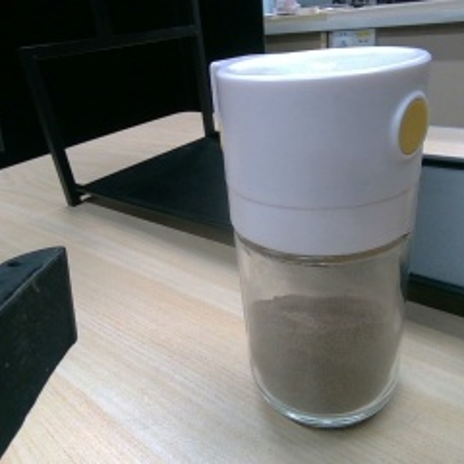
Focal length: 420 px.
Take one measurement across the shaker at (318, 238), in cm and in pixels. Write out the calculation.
Real span ≈ 5.6 cm
Edge pixels: (237, 245), (411, 232)
Span in the image = √((411 − 237)² + (245 − 232)²) = 174 px
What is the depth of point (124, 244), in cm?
34.0
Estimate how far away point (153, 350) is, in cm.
22.6
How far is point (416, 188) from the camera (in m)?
0.130
